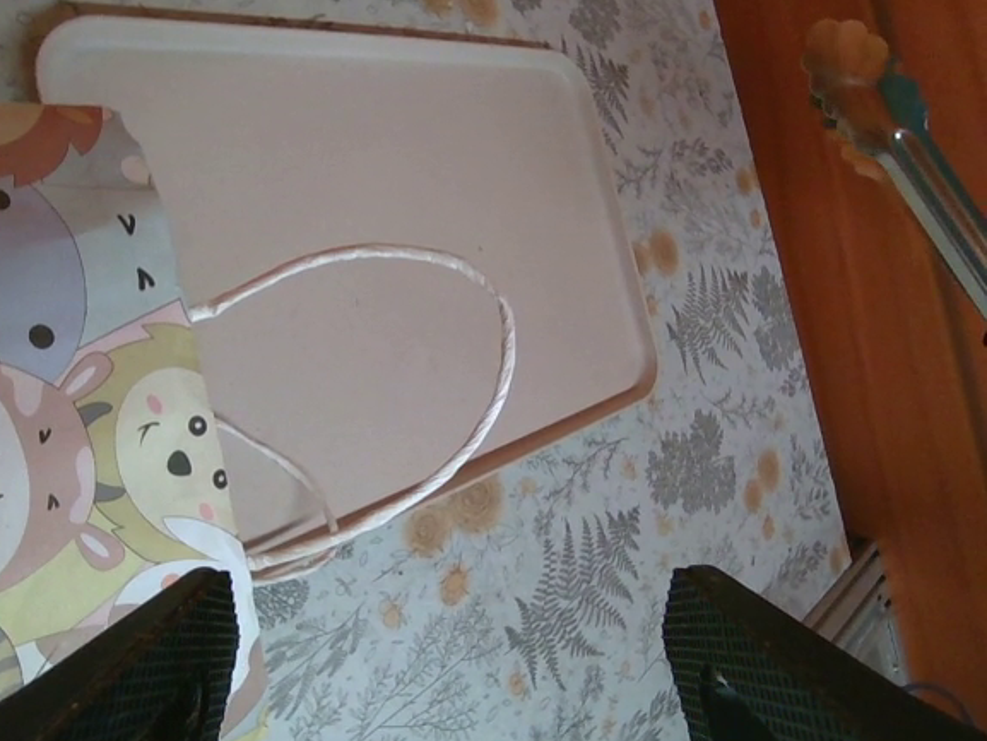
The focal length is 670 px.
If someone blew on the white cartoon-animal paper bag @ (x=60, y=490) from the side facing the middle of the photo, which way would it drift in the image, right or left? left
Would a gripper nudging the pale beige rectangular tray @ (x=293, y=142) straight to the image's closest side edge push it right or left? left
